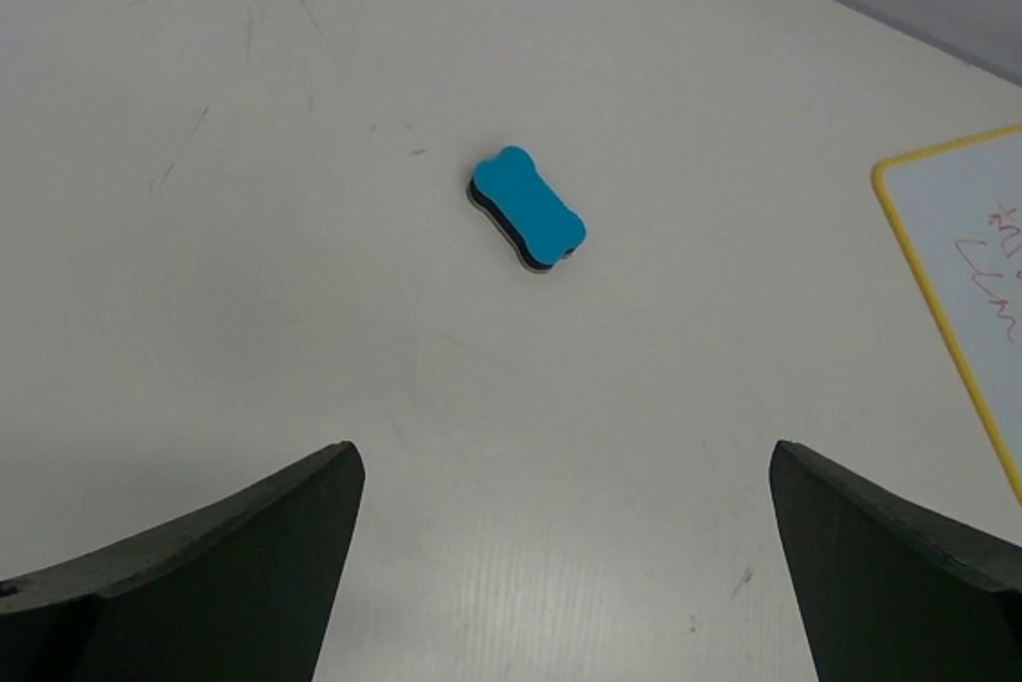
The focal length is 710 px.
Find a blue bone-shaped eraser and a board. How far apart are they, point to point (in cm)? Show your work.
Blue bone-shaped eraser: pixel (508, 189), depth ≈ 40.8 cm
Board: pixel (992, 234), depth ≈ 56.5 cm
Offset across the image ≈ 37.7 cm
Depth offset = 56.5 − 40.8 = 15.7 cm
Total distance = √(offset across the image² + depth offset²) = √(37.7² + 15.7²) = 40.8 cm
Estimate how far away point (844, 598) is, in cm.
11.2
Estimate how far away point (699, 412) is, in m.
0.433
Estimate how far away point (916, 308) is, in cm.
51.6
